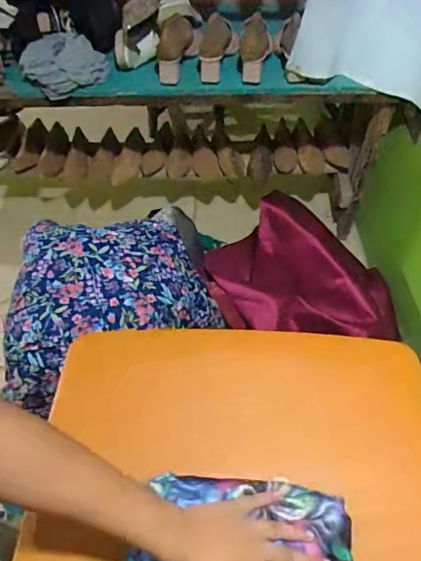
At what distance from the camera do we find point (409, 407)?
0.678 meters

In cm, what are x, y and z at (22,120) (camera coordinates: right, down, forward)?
(-60.6, -51.7, 153.3)

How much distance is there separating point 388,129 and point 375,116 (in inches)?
2.53

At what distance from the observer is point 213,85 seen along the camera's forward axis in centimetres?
116.1

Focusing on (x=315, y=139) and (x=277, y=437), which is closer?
(x=277, y=437)

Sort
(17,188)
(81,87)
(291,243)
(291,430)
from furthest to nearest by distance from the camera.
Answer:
(17,188) → (291,243) → (81,87) → (291,430)

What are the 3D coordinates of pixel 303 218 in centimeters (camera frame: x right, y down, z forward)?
(30.5, -20.3, 155.3)

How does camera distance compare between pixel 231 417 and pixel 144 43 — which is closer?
pixel 231 417

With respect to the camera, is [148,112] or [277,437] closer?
[277,437]

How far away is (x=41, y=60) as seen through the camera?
113.9 cm

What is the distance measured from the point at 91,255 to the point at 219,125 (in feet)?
4.838

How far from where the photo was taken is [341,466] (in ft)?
2.395

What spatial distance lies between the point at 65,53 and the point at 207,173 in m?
0.586

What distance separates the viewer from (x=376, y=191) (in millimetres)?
1513

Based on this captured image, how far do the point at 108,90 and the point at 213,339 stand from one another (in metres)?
0.805

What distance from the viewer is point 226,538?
17.16 inches

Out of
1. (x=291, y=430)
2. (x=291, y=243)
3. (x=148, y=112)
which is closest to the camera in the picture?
(x=291, y=430)

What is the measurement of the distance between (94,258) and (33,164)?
854 millimetres

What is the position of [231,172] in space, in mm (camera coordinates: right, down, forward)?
(69, -361, 1584)

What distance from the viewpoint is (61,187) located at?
1.760 m

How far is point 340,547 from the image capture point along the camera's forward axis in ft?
1.531

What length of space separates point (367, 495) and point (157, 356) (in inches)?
14.90

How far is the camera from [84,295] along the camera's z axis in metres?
0.847
